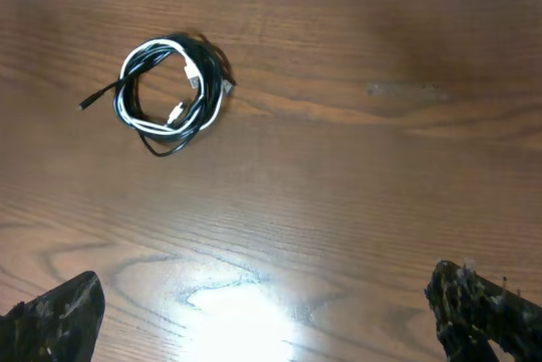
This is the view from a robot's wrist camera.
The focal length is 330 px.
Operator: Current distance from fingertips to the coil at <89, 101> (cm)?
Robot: 40.1
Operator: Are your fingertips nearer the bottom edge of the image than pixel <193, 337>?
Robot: no
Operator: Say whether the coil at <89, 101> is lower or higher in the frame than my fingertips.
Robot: higher
